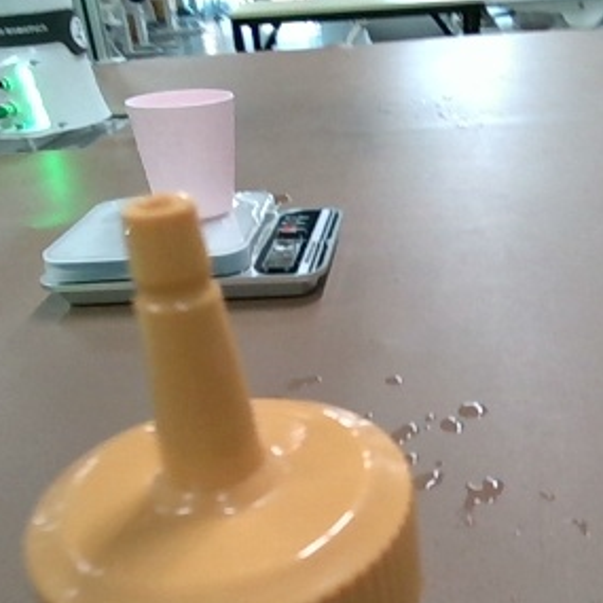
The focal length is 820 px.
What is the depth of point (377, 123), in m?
1.028
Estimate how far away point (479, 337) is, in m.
0.499
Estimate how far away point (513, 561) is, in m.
0.328
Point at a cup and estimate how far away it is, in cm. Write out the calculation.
Location: (183, 125)
Edge pixels: (140, 154), (233, 154)
Size in the image = 233 - 140 = 93 px
Physical size ~ 6.5 cm
Depth = focal length * physical size / size in the image = 820 * 6.5 / 93 = 57.3 cm
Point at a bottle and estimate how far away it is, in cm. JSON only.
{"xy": [225, 557], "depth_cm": 9.3}
